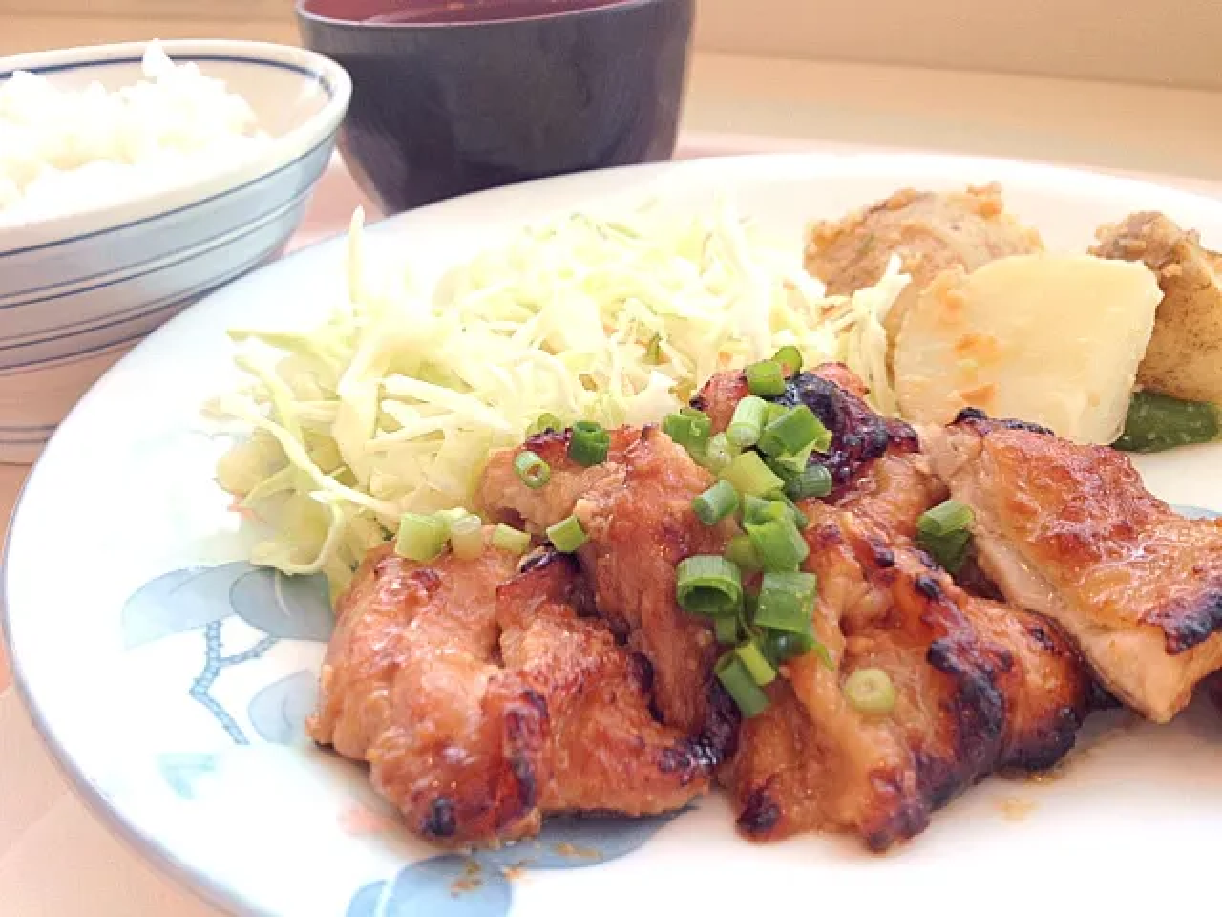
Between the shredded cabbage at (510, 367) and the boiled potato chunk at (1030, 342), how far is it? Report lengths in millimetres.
roughly 94 millimetres
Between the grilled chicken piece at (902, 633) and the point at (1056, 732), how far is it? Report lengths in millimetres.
roughly 25 millimetres
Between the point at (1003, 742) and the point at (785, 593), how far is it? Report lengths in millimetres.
roughly 36 millimetres
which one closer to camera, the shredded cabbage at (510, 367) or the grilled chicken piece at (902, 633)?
The grilled chicken piece, I think.
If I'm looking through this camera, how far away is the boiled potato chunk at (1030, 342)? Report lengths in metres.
The camera is 0.316 metres from the boiled potato chunk at (1030, 342).
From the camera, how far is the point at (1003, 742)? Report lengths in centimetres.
Its depth is about 24.2 centimetres.
